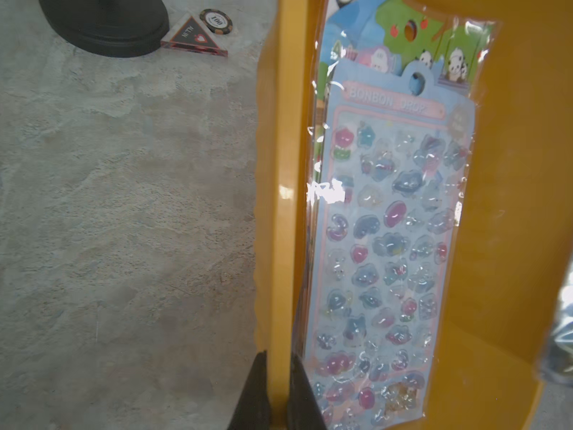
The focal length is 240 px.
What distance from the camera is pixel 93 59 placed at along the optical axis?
223 millimetres

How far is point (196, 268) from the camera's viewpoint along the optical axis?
181mm

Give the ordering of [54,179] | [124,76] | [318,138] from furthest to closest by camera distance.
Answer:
[124,76], [54,179], [318,138]

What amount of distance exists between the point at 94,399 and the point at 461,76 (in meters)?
0.277

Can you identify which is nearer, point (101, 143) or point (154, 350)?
point (154, 350)

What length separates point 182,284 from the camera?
174mm

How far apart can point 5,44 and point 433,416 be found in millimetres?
435

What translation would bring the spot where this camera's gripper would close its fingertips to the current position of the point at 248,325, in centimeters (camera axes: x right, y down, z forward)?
(-2.7, 2.3, 8.2)

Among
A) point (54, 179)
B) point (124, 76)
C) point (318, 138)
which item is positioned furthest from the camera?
point (124, 76)

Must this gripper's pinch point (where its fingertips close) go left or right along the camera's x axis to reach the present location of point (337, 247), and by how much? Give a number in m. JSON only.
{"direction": "right", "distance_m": 0.029}

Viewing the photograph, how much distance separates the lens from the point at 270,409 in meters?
0.062

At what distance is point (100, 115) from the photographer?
8.05 inches

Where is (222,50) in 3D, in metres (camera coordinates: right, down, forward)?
(-0.073, -0.174, 0.277)

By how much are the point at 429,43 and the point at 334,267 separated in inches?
4.92

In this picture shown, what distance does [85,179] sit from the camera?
181 mm

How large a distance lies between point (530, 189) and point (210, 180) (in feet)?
0.727

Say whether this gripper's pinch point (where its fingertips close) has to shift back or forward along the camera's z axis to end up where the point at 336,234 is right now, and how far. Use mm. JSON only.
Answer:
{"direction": "forward", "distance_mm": 37}

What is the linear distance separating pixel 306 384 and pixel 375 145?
0.355 feet

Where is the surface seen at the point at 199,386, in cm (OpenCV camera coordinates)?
(-5.7, 10.5, 15.3)

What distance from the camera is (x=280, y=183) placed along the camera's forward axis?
0.215 feet

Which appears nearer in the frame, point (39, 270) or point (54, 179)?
point (39, 270)

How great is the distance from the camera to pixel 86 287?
0.156 meters

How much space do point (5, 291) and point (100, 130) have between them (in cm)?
12.4

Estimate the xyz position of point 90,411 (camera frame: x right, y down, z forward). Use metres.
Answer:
(-0.113, 0.106, 0.133)

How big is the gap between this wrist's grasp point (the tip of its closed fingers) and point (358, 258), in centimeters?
6.8

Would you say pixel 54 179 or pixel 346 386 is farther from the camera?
pixel 54 179

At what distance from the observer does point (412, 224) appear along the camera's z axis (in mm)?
148
